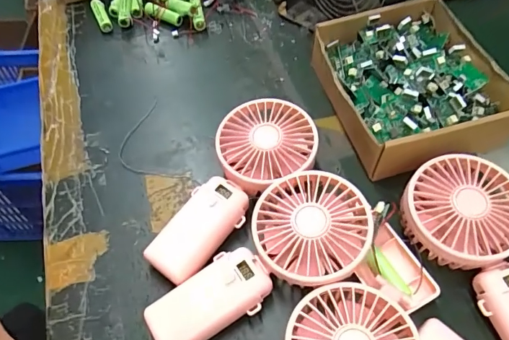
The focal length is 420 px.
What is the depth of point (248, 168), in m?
0.339
